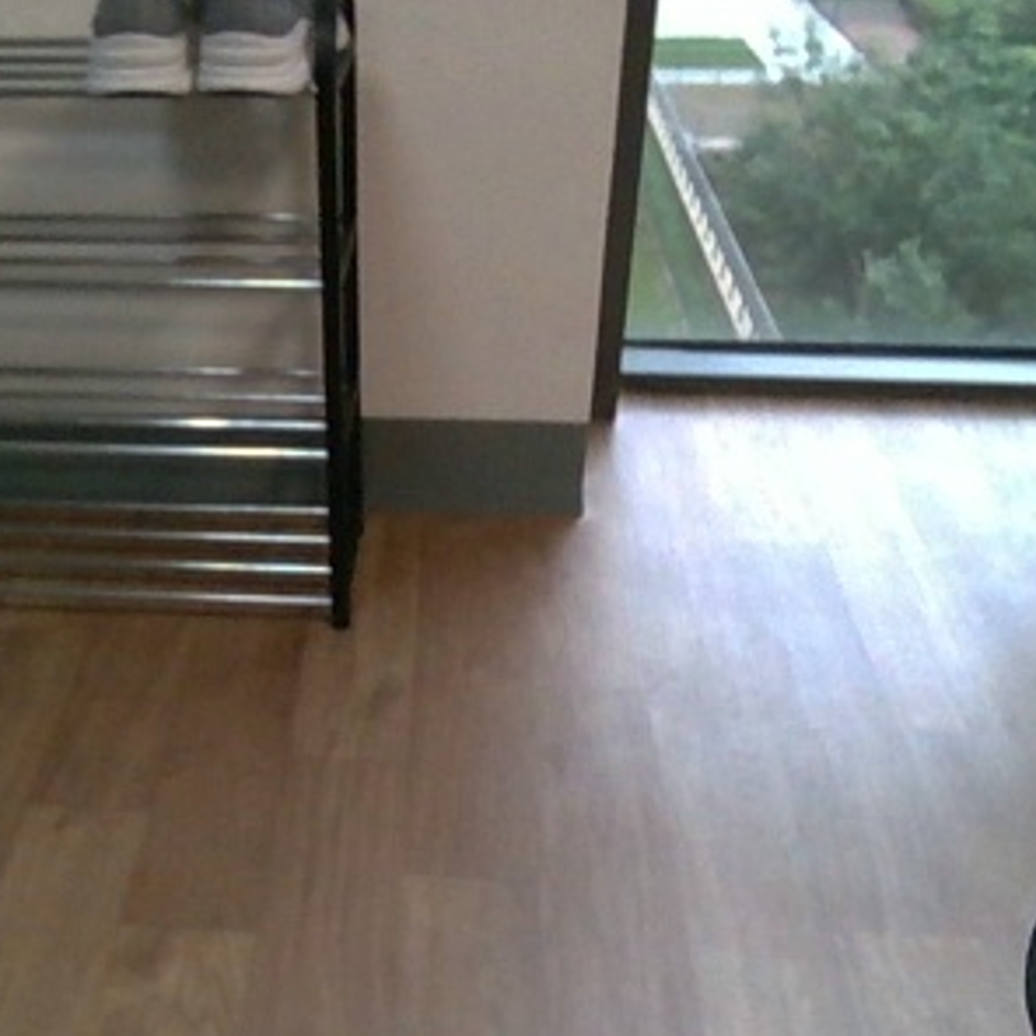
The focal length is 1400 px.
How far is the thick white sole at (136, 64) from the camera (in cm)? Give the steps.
True span ≈ 8.3 cm
Edges: (89, 64), (190, 64)
Span in the image = 190 - 89 = 101 px
Depth = focal length × true span / span in the image = 1400 × 8.3 / 101 = 115.0 cm
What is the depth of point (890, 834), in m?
1.047
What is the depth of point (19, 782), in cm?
109.6
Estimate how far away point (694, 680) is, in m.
1.212
